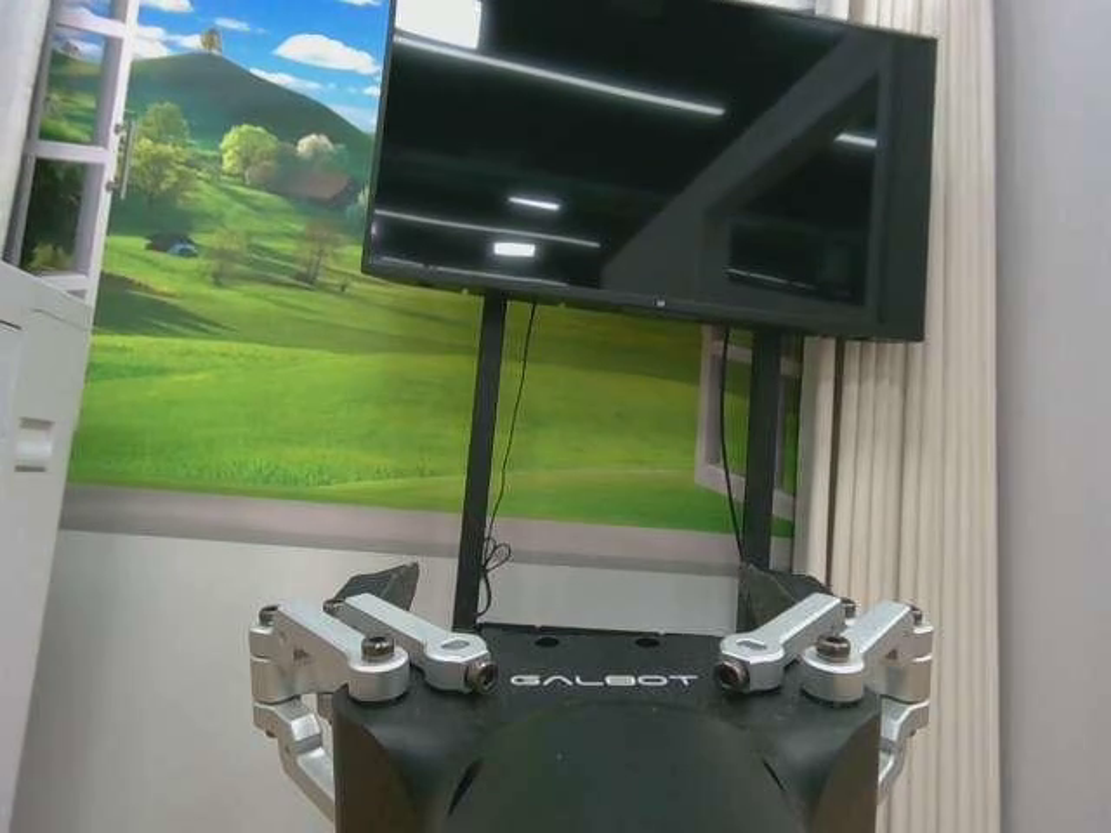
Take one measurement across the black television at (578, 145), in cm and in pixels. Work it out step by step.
True size ≈ 94.4 cm
Endpoints: (380, 123), (929, 185)
Size in the image = sqrt((929 - 380)^2 + (185 - 123)^2) = 552 px
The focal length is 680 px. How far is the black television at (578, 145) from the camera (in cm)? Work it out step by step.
Depth = focal length * true size / size in the image = 680 * 94.4 / 552 = 116.3 cm
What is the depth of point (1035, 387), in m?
1.240
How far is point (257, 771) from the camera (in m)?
1.228
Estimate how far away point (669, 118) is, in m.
1.132
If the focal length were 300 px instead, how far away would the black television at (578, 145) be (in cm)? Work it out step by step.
Depth = focal length * true size / size in the image = 300 * 94.4 / 552 = 51.3 cm
